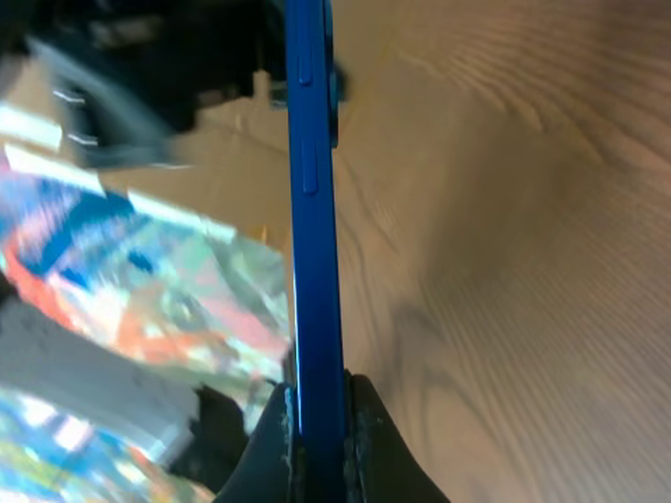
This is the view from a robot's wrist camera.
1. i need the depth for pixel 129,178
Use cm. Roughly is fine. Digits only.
87
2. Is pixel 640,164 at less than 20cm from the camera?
no
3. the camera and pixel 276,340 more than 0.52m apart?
yes
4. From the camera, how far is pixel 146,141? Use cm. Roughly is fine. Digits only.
19
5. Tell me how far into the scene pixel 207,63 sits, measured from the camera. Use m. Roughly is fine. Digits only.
0.25
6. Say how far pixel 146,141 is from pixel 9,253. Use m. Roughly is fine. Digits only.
0.94
